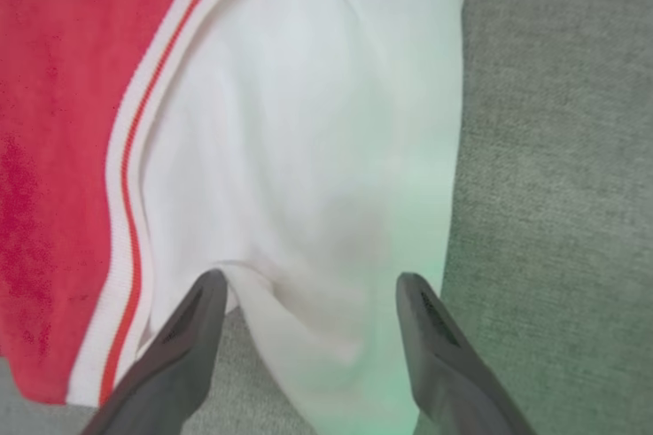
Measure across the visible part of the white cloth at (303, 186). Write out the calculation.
Real size: about 10.0 cm
Opposite edges: (145, 158), (449, 213)
Size in pixels = sqrt((449 - 145)^2 + (213 - 158)^2) = 309 px
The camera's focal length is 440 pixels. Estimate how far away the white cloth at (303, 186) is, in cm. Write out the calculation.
Depth = focal length * real size / size in pixels = 440 * 10.0 / 309 = 14.2 cm
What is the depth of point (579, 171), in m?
0.116
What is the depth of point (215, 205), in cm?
14.1
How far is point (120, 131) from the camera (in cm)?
15.1
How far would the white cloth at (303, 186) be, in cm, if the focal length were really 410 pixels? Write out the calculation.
Depth = focal length * real size / size in pixels = 410 * 10.0 / 309 = 13.3 cm
